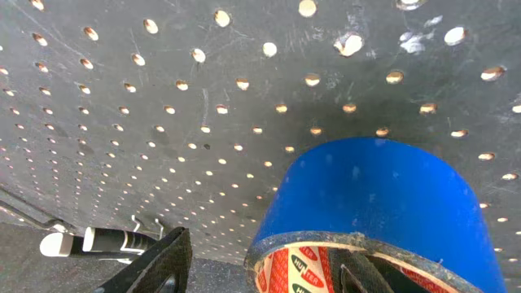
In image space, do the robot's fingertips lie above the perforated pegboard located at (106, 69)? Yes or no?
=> No.
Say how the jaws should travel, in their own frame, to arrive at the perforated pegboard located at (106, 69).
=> In the end effector's own frame, reaching the perforated pegboard located at (106, 69) takes a move of 0.064 m left, 0.051 m up and 0.037 m forward.
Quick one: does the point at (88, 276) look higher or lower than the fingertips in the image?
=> In the image, the point at (88, 276) appears lower than the fingertips.
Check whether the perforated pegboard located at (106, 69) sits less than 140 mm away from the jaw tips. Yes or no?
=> yes
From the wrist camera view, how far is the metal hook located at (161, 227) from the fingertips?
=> The gap between the jaw tips and the metal hook located at (161, 227) is about 0.204 m.
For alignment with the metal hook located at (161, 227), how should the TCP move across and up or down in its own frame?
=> Aligning the claw with the metal hook located at (161, 227) in gripper coordinates takes 0.102 m left and 0.125 m down.
